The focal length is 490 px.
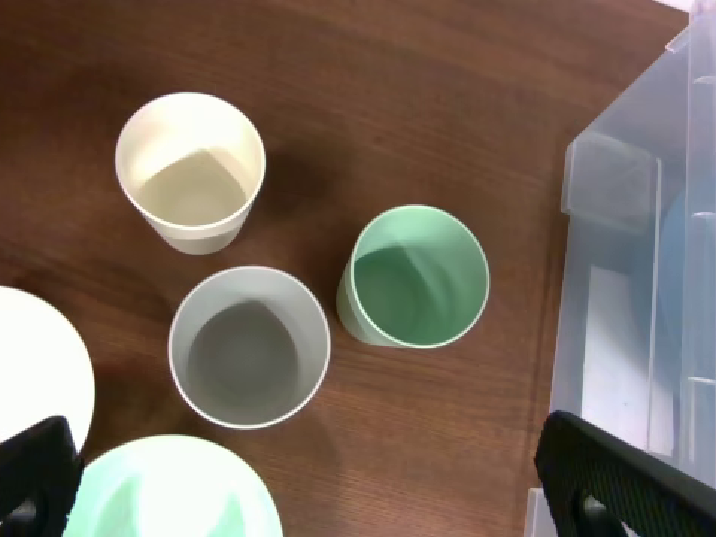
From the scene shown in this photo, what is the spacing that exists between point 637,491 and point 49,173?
353mm

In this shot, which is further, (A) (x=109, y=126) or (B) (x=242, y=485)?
(A) (x=109, y=126)

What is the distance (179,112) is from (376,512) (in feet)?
0.870

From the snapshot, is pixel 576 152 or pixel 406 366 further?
pixel 576 152

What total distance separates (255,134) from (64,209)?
0.150 m

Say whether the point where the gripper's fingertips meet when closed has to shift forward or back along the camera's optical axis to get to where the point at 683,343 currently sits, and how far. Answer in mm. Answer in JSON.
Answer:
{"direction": "forward", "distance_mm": 127}

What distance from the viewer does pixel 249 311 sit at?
0.305 meters

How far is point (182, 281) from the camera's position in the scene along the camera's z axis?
0.309m

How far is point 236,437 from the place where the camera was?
11.50 inches

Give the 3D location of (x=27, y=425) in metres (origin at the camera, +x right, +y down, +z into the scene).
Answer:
(-0.191, 0.091, 0.261)

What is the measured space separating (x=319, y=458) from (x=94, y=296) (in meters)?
0.176

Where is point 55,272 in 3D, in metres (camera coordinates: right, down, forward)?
(-0.192, 0.002, 0.290)

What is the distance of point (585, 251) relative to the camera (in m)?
0.391

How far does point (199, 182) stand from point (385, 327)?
0.528 feet

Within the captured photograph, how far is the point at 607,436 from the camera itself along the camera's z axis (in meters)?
0.084

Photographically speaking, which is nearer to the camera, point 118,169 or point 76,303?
point 118,169

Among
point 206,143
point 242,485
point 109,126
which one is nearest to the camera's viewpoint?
point 242,485

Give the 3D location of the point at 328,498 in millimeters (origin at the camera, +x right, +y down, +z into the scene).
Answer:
(-18, 142, 297)

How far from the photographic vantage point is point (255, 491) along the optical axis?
0.249m

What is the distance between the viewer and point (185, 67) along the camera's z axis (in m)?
0.351

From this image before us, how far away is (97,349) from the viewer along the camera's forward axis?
285 millimetres

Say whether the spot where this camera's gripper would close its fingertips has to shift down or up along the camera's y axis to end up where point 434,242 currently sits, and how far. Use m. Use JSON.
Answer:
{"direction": "up", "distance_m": 0.050}

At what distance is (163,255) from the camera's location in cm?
31.0

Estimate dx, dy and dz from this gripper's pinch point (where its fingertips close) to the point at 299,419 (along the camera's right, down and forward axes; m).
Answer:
(-0.028, 0.062, 0.210)

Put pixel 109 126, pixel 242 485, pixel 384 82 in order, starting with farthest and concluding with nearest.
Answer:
1. pixel 384 82
2. pixel 109 126
3. pixel 242 485

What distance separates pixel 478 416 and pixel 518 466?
1.62 inches

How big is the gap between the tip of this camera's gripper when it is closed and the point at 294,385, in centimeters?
20.3
